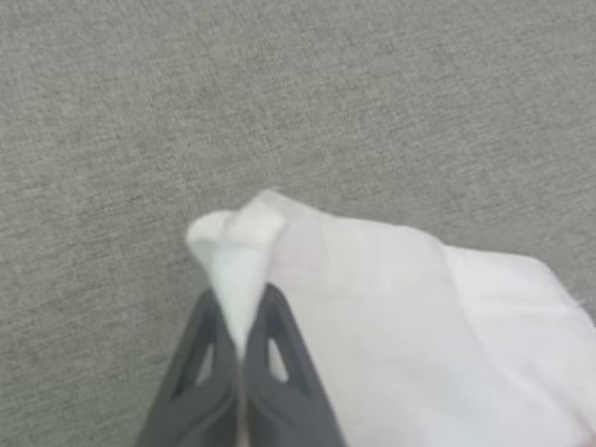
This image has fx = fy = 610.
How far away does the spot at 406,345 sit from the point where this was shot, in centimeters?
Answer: It's 15.7 cm away.
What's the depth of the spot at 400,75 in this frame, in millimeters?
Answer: That's 206 mm.
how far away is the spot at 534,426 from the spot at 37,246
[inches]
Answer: That's roughly 5.5 in.
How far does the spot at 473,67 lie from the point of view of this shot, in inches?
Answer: Around 8.4 in.
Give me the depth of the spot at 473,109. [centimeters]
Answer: Roughly 20.6 cm from the viewpoint.
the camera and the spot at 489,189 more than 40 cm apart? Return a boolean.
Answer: false
